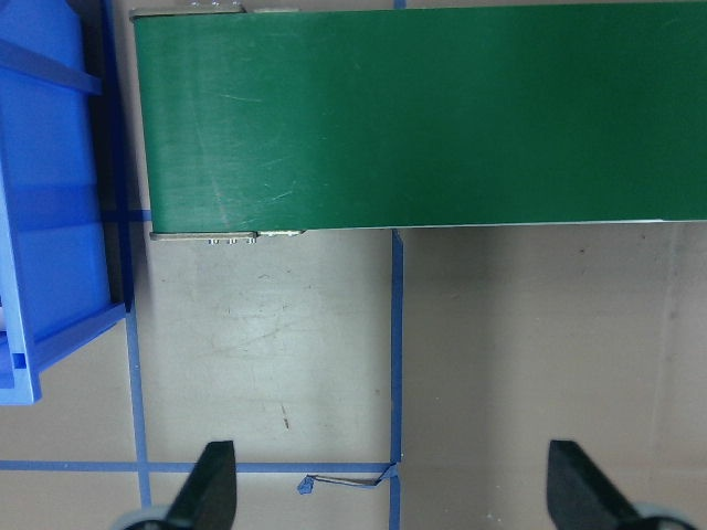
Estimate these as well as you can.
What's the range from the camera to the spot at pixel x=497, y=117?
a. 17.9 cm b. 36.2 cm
b. 36.2 cm
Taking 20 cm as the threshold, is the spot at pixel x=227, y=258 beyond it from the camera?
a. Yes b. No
a. Yes
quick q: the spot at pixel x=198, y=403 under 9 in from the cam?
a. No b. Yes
a. No
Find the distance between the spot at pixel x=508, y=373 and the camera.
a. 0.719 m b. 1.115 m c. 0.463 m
c. 0.463 m
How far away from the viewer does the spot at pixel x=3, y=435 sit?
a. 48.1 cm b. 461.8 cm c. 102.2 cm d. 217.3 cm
a. 48.1 cm
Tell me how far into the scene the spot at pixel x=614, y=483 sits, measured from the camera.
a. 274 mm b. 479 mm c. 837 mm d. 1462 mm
b. 479 mm
